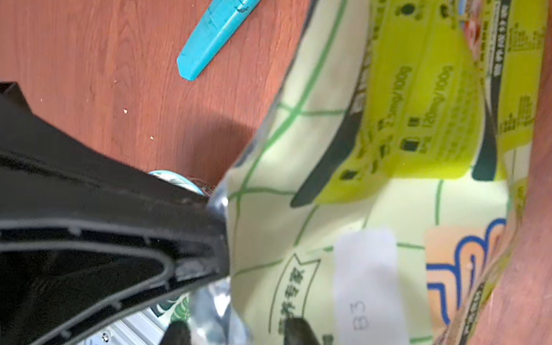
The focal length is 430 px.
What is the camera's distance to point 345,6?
2.98 inches

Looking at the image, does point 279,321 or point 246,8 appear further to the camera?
point 246,8

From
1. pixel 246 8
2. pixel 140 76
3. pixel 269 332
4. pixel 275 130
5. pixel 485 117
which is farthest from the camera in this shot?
pixel 140 76

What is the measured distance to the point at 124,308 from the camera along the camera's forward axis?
0.361ft

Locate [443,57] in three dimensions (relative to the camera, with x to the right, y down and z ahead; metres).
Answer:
(0.044, -0.029, 0.115)

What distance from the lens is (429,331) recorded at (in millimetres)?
139

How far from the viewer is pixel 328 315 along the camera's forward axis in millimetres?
118

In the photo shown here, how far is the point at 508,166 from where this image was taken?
0.177 metres

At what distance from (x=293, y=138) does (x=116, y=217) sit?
0.133 ft

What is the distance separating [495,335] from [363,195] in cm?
20.6

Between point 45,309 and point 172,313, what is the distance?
340mm

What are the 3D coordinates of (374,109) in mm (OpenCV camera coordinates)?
(23, -15, 104)

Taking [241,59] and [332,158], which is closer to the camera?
[332,158]

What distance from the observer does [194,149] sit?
0.369m

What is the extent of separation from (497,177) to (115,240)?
125 millimetres

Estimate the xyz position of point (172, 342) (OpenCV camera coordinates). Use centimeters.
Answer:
(-2.1, 3.0, 8.9)

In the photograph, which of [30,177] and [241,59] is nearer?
[30,177]

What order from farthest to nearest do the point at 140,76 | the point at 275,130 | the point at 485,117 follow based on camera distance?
the point at 140,76, the point at 485,117, the point at 275,130

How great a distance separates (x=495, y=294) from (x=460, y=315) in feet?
0.433

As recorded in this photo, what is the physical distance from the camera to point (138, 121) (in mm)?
398

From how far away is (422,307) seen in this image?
0.449 feet

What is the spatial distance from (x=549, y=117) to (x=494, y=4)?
4.70 inches

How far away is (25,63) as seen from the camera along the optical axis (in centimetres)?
48.3
